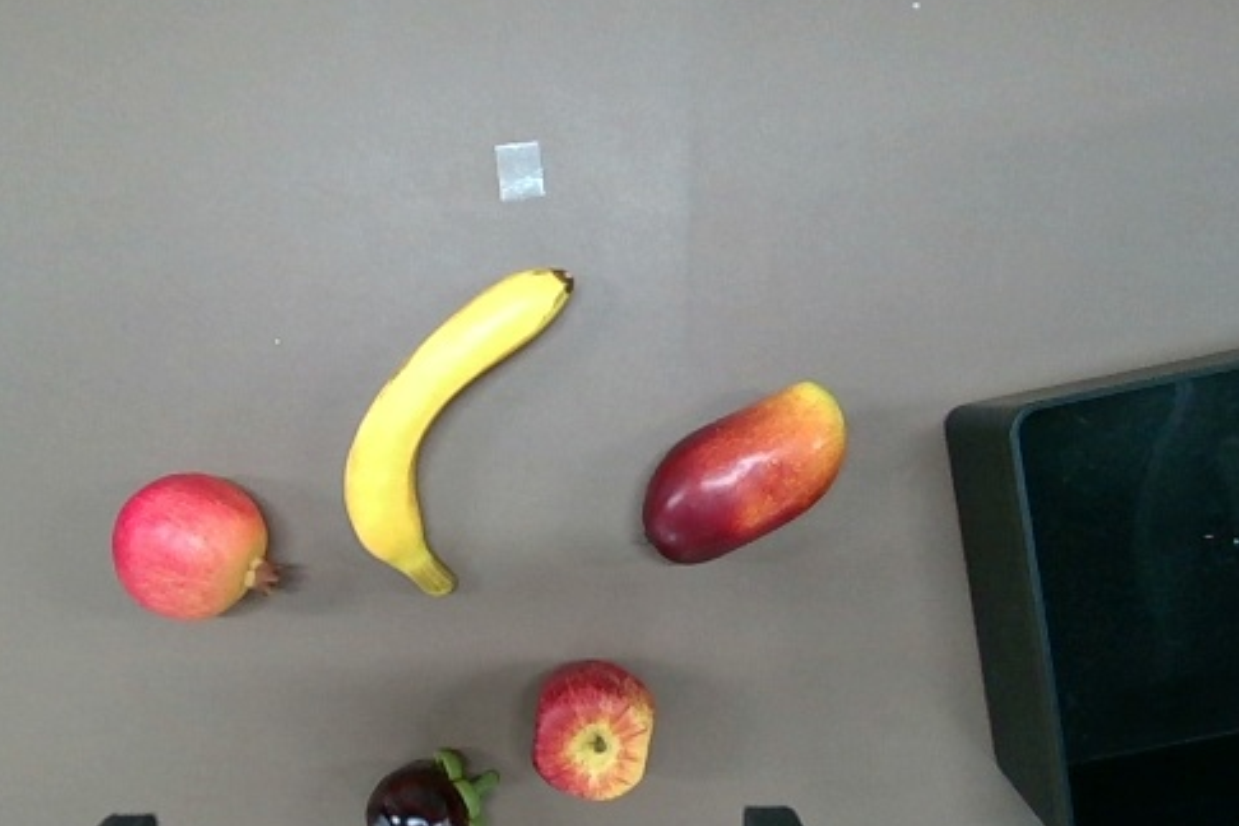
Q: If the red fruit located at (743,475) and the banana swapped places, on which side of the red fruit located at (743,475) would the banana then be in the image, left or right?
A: Right
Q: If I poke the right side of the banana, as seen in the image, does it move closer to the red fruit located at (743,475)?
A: No
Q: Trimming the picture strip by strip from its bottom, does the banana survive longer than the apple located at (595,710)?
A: Yes
